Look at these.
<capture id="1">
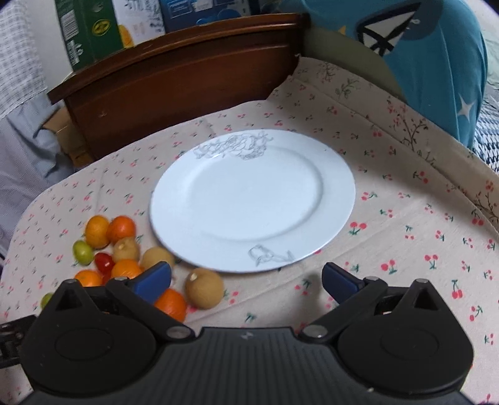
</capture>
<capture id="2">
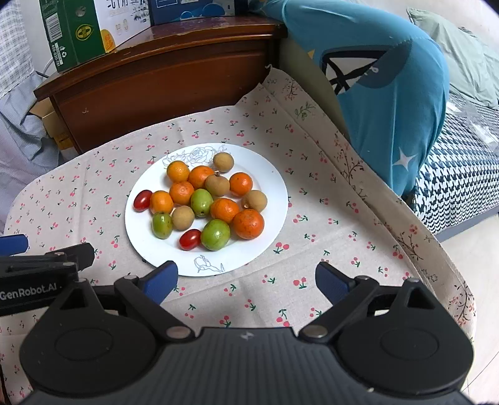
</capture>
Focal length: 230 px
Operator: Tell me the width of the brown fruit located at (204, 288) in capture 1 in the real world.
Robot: 2.9 centimetres
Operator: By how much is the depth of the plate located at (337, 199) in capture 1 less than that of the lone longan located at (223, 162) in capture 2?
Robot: 10.4 centimetres
